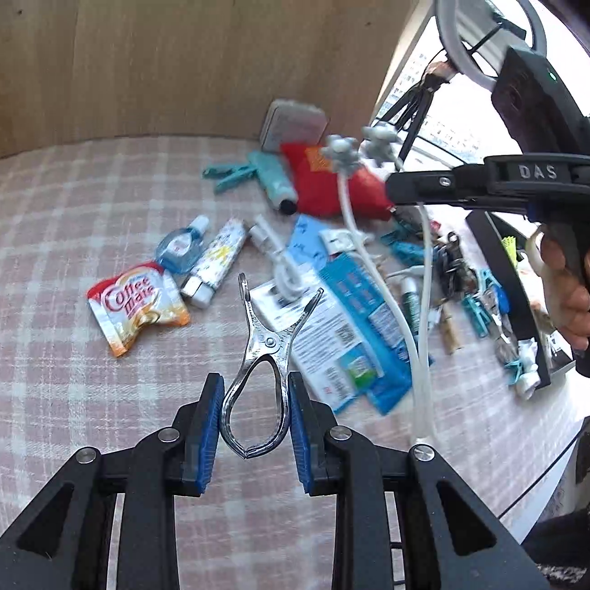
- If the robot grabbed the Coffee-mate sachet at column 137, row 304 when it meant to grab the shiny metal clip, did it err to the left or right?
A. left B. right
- A
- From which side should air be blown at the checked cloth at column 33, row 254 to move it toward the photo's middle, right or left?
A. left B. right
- A
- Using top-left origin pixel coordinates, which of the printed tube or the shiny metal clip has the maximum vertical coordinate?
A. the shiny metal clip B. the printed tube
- A
